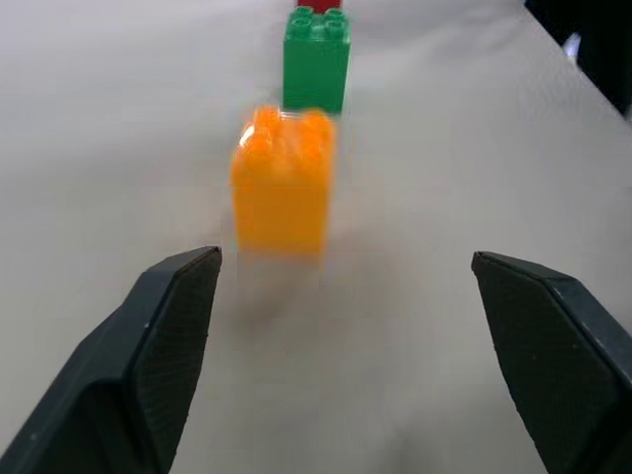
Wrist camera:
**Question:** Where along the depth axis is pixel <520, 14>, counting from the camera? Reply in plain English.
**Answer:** 34.6 centimeters or so.

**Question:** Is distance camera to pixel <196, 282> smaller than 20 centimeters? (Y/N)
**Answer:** Y

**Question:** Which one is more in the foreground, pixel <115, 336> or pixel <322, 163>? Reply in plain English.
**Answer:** Going with pixel <115, 336>.

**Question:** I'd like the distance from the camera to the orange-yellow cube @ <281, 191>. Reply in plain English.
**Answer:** About 13.7 centimeters.

